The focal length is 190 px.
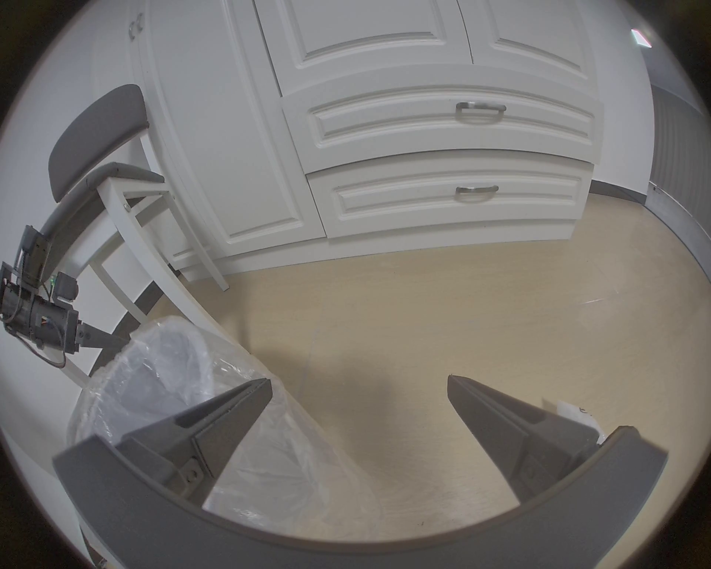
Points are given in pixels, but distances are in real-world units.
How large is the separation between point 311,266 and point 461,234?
0.457m

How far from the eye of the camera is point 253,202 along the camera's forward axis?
18.52 inches

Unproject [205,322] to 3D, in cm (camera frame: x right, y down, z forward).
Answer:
(-26.1, 6.6, 28.0)

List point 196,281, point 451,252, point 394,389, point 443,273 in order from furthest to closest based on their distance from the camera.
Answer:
point 196,281
point 451,252
point 443,273
point 394,389

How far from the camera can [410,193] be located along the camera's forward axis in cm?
41.9

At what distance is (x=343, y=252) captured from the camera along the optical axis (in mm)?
574

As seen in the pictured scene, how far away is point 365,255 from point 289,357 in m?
0.354

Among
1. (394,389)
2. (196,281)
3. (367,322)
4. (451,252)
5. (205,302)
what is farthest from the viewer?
(196,281)

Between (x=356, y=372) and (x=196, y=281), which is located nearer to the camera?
(x=356, y=372)

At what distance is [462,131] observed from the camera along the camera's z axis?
293 mm

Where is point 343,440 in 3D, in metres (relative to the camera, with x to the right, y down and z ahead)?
(-0.017, 0.234, 0.239)

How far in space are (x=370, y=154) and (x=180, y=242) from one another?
765 millimetres

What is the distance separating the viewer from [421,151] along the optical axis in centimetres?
34.1

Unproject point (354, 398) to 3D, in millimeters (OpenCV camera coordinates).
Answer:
(-2, 186, 287)

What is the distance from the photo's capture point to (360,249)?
56.1cm

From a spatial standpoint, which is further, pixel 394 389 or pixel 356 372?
pixel 356 372

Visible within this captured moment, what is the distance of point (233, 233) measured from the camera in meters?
0.546

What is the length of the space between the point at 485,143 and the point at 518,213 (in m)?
0.220

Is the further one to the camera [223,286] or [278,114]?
[223,286]

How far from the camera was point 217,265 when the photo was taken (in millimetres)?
665

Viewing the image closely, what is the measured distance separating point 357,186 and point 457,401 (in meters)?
0.450

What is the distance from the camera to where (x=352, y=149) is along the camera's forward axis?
0.356 metres

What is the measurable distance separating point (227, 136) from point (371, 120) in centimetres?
35.0
